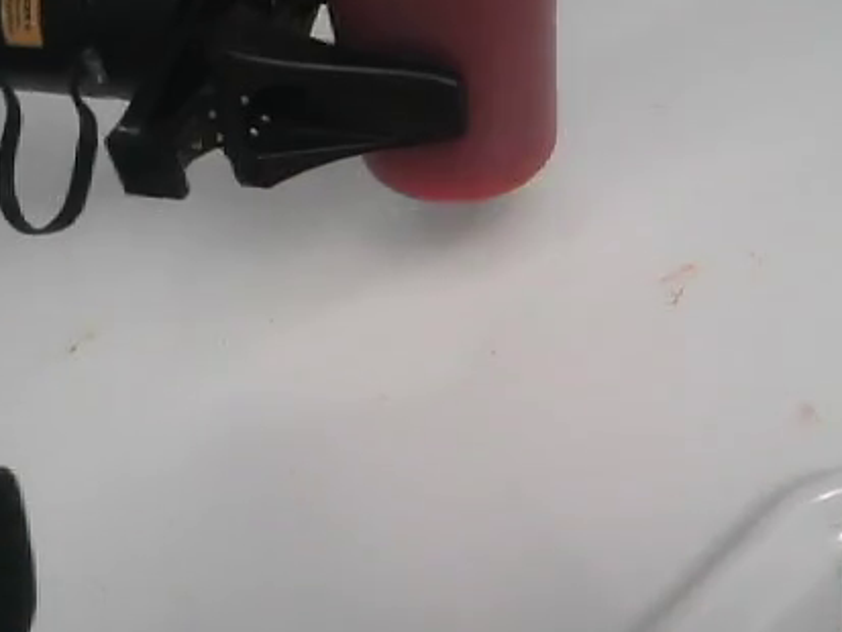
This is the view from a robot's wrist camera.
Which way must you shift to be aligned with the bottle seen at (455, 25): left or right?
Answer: Right
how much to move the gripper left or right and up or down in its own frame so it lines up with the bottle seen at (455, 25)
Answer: 1.0 centimetres to the right, then 4.9 centimetres up
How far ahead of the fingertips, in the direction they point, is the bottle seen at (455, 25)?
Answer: Approximately 19.8 centimetres
